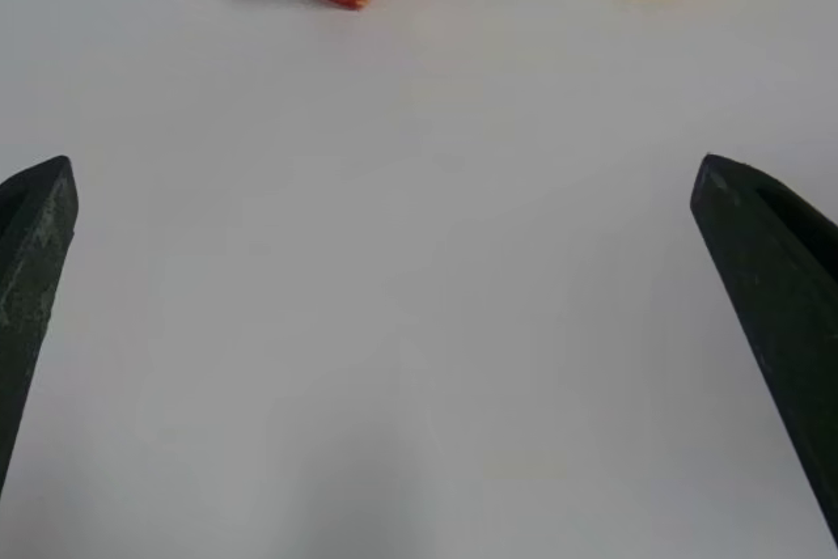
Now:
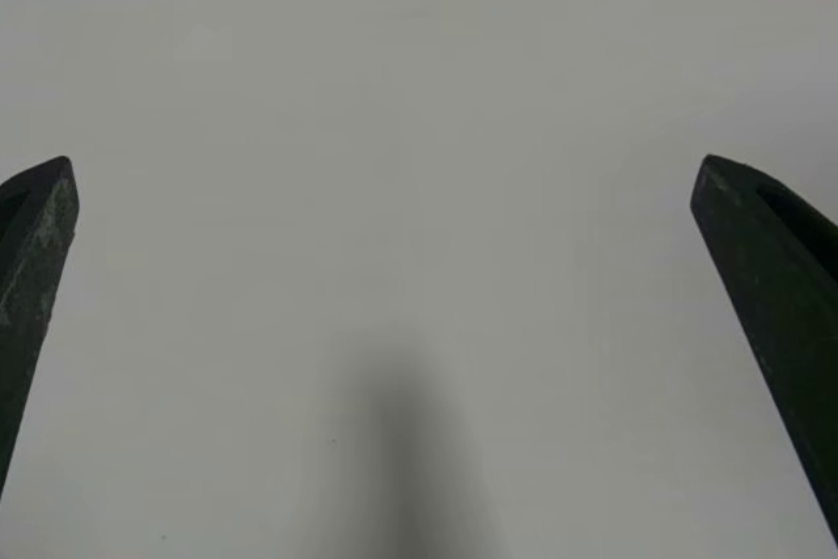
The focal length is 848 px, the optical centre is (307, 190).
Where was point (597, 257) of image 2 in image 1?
[565, 373]
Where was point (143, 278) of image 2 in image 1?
[227, 505]
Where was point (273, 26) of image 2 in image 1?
[247, 215]
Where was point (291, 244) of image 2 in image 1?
[327, 437]
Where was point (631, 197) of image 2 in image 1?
[579, 302]
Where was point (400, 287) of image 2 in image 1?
[420, 452]
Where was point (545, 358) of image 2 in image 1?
[545, 484]
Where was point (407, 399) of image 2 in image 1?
[453, 554]
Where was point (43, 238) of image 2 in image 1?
on the gripper
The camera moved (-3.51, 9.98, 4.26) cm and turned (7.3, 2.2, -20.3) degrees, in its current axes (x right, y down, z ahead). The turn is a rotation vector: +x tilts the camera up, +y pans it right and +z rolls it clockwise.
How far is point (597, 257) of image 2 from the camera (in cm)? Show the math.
In image 1: (565, 373)
Lens distortion: small
Without the rotation = (565, 373) rotated by (-7.3, -2.2, 20.3) degrees = (440, 562)
Disparity in y = 562 - 257 = 305 px
Pixels from centre = 562 - 190 = 372 px
Depth = (focal length * move down - pixels from centre * move ahead) / disparity = (848 * 9.98 - 372 * 4.26) / 305 = (8463.04 - 1584.72) / 305 = 6878.32 / 305 = 22.6 cm
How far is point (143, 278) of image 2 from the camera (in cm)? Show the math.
In image 1: (227, 505)
Lens distortion: small
Without the rotation = (227, 505) rotated by (-7.3, -2.2, 20.3) degrees = (58, 578)
Disparity in y = 578 - 278 = 300 px
Pixels from centre = 578 - 190 = 388 px
Depth = (focal length * move down - pixels from centre * move ahead) / disparity = (848 * 9.98 - 388 * 4.26) / 300 = (8463.04 - 1652.88) / 300 = 6810.16 / 300 = 22.7 cm
